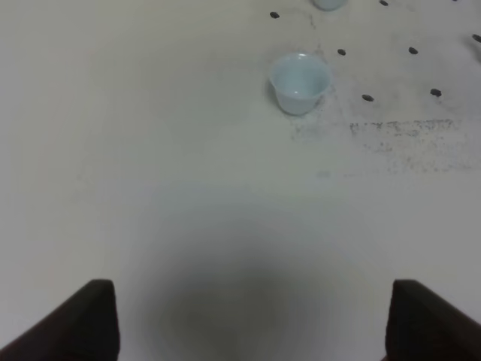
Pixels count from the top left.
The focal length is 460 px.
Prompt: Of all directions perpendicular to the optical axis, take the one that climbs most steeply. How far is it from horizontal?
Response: 33°

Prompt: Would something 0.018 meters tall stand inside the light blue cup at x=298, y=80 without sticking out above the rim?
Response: Yes

